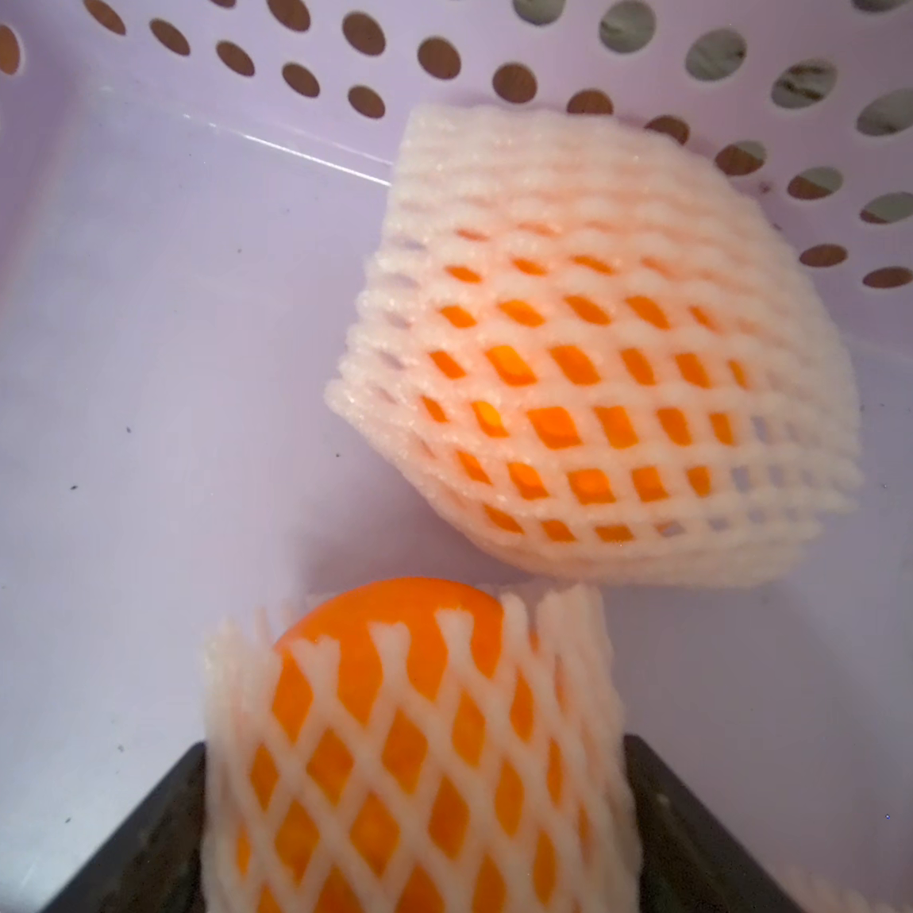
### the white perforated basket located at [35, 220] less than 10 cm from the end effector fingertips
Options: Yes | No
No

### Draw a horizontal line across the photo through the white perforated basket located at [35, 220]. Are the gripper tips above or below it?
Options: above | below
below

